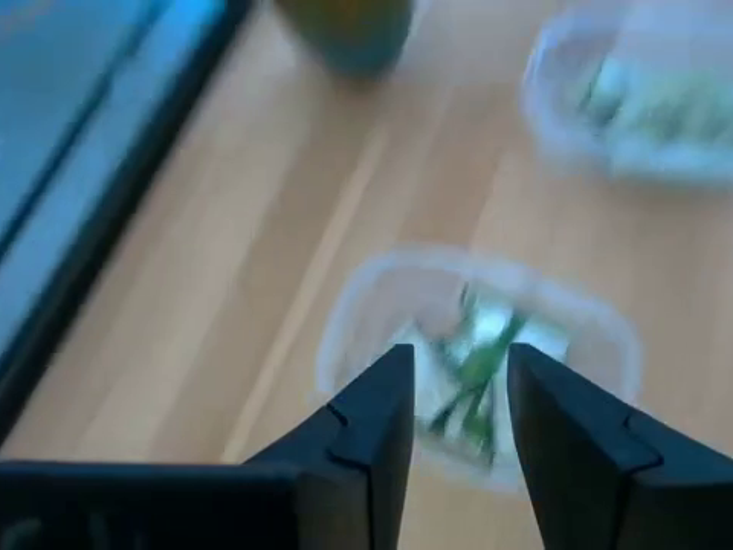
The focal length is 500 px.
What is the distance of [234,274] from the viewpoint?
0.322 m

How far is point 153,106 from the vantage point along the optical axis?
372 millimetres

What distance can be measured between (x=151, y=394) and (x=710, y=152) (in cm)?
35.4

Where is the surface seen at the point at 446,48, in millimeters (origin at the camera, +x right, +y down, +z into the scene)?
(56, -157, 339)

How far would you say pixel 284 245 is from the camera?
1.048 feet

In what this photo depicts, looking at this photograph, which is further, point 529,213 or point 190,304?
point 190,304

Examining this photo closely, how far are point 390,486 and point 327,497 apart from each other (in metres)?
0.037

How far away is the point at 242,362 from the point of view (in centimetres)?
30.1

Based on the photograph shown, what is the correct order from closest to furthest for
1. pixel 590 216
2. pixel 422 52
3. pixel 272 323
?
1. pixel 590 216
2. pixel 272 323
3. pixel 422 52

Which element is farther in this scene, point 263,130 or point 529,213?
point 263,130

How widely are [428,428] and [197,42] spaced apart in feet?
1.077

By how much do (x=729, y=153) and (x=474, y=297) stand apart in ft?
0.536

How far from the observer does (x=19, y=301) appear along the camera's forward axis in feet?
1.107

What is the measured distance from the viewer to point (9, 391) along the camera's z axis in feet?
1.045

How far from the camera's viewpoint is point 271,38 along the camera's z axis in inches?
14.99

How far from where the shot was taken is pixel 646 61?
284 millimetres

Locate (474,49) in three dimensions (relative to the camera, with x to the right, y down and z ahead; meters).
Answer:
(0.074, -0.153, 0.333)

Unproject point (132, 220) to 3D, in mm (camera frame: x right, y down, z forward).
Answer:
(-163, -38, 355)

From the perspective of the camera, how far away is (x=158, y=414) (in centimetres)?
30.3

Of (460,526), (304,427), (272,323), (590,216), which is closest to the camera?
(304,427)

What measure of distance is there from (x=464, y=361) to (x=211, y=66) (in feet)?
0.967

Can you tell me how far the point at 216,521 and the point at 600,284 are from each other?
0.266 metres

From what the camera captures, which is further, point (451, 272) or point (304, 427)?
point (451, 272)
